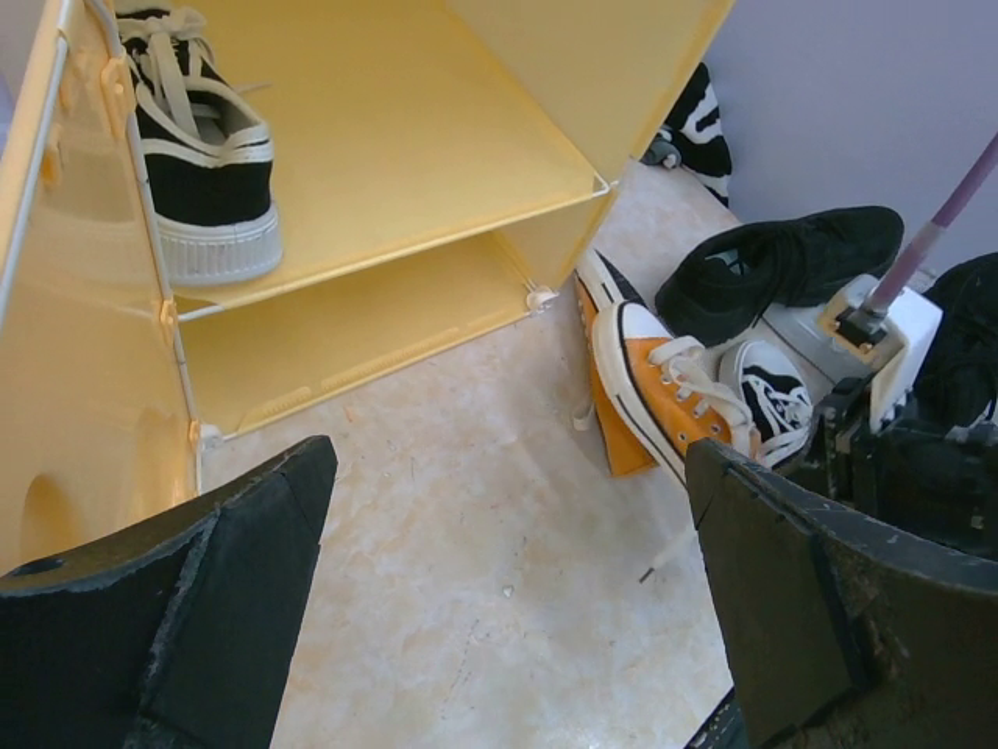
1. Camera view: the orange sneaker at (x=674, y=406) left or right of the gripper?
right
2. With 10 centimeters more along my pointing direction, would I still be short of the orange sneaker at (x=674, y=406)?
yep
